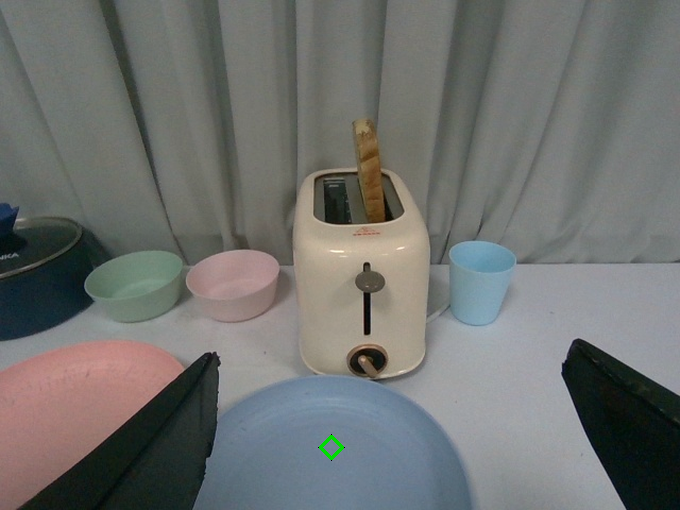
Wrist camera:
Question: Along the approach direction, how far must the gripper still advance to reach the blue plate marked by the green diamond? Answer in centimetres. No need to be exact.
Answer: That'd be 16cm.

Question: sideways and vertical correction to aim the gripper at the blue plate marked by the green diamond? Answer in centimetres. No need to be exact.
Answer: Shift 2cm left and 25cm down.

